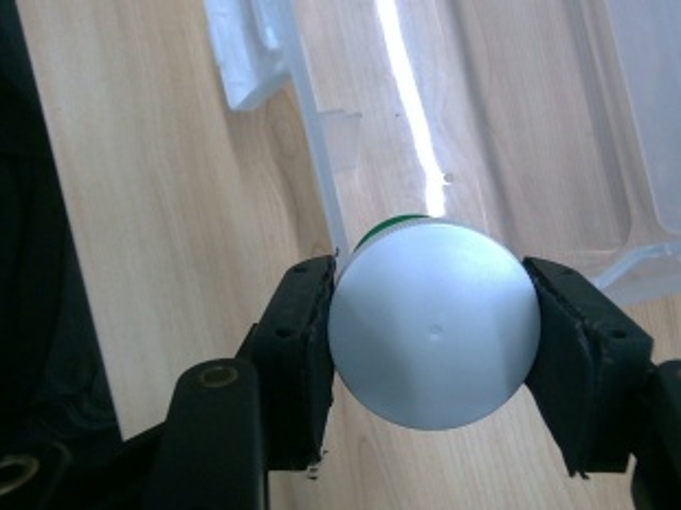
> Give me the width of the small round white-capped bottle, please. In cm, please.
3.8
